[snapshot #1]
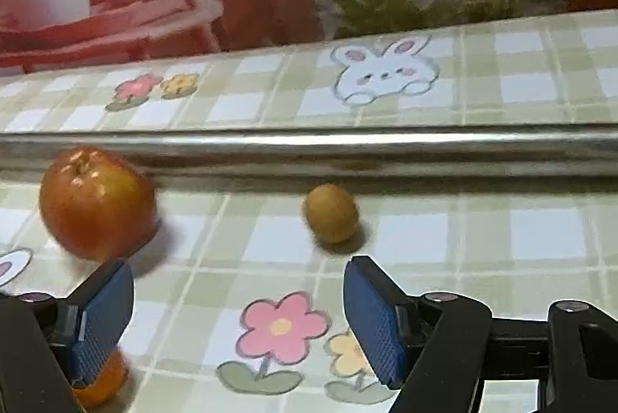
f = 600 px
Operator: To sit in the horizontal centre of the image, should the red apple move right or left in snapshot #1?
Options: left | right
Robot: right
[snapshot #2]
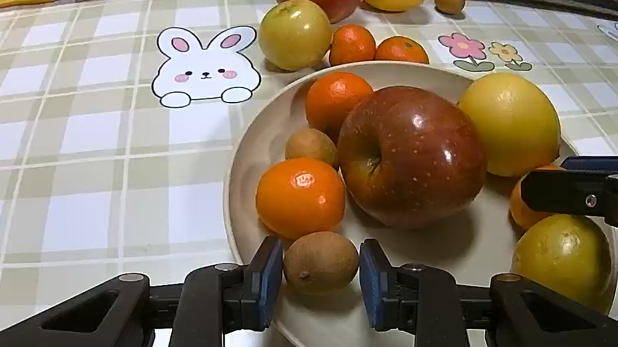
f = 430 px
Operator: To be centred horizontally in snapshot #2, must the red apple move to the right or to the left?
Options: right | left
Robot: left
